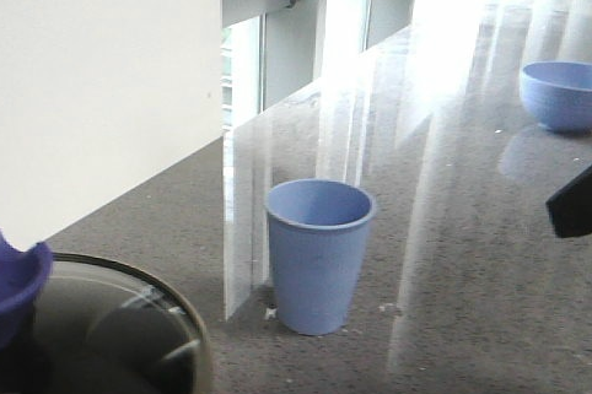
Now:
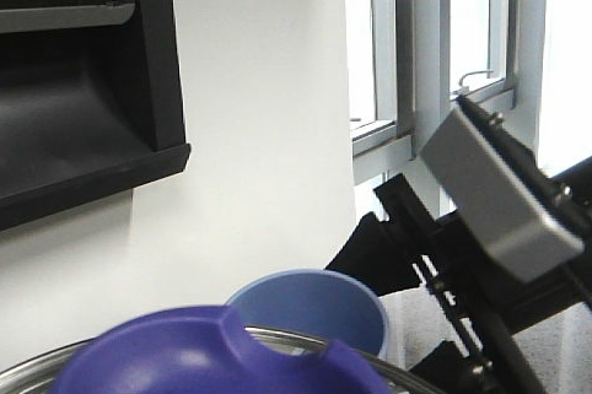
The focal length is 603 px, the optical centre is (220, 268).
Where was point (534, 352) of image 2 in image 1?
[387, 173]
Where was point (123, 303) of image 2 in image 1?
out of view
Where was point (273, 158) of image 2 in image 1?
out of view
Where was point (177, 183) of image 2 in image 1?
out of view
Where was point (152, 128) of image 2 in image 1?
out of view
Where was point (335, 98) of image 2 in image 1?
out of view
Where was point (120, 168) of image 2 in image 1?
out of view
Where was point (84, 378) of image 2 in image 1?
on the gripper
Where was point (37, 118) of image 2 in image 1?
out of view
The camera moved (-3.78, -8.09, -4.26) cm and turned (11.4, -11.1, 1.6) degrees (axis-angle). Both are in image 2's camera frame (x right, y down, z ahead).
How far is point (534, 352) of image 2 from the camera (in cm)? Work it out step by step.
Same point in image 1: (387, 173)
Lens distortion: small
With the camera's turn undone = (387, 173) rotated by (-11.4, 11.1, -1.6) degrees = (518, 285)
Disparity in y = 285 - 352 = -67 px
Pixels from centre = 285 - 268 = 17 px
Depth = (focal length * move down - pixels from centre * move ahead) / disparity = (603 * (-8.09) - 17 * (-4.26)) / (-67) = (-4878.27 - (-72.42)) / (-67) = -4805.85 / (-67) = 71.7 cm
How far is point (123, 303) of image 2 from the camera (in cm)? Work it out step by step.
Same point in image 1: out of view, so can't triangulate
Depth by eye ≈ 56.2 cm
